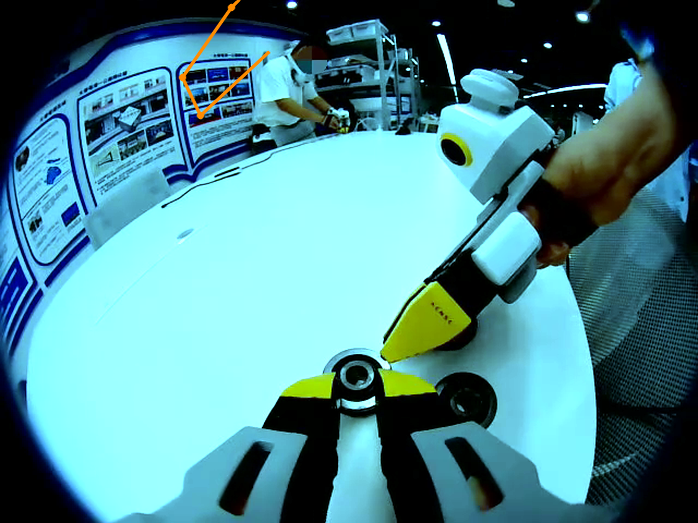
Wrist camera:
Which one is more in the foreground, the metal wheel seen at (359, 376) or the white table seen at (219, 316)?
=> The metal wheel
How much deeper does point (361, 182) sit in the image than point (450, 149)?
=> 31.9 centimeters
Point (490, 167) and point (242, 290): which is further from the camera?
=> Point (242, 290)
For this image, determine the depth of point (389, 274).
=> 22.3 centimeters
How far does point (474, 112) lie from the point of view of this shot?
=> 10.6 centimeters
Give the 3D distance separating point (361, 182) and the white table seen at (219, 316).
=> 37.4 centimeters
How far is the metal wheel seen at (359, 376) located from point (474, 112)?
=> 17.9 centimeters
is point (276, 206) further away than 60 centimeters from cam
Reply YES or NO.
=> NO
